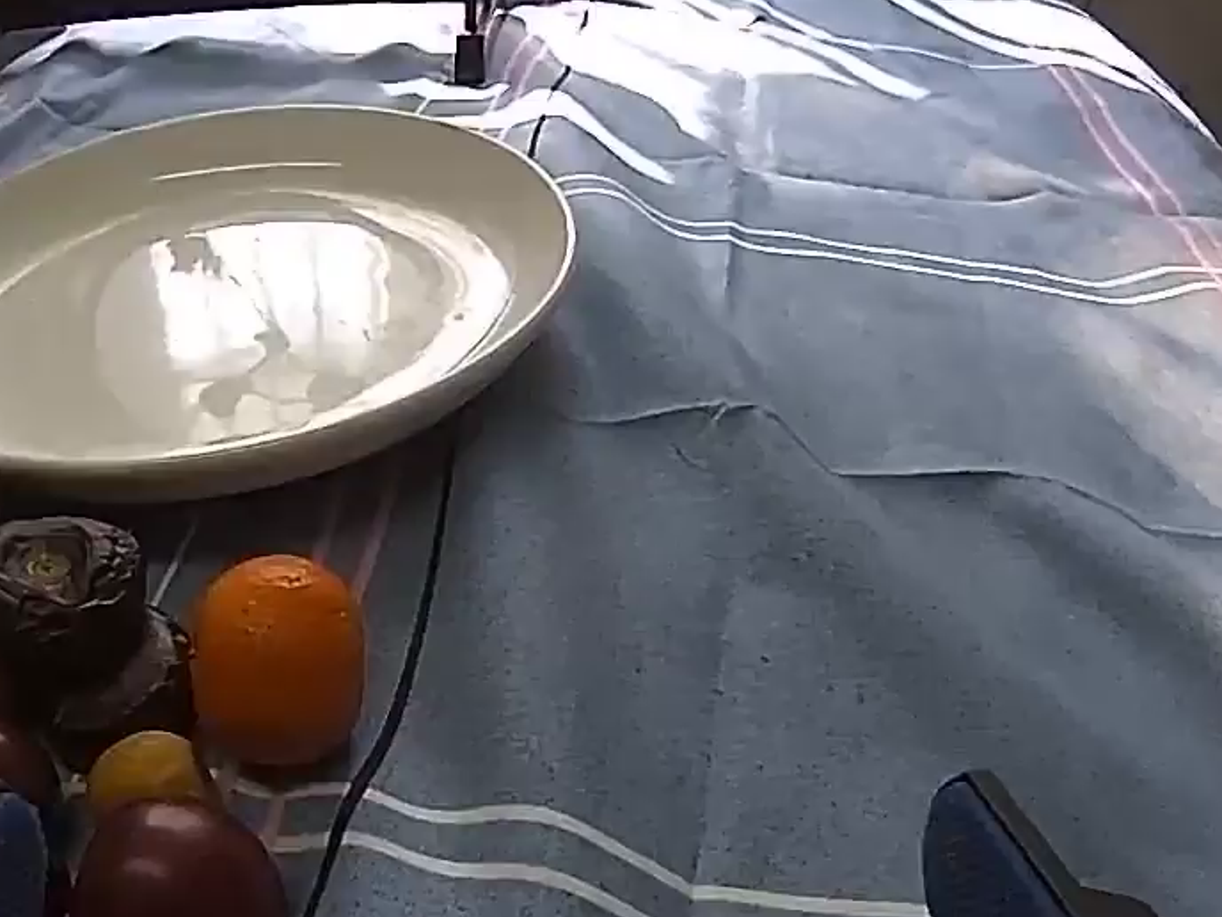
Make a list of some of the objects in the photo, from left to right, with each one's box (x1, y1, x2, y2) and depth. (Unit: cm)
yellow fruit: [85, 730, 222, 816], 21.4 cm
orange fruit: [188, 554, 366, 768], 22.1 cm

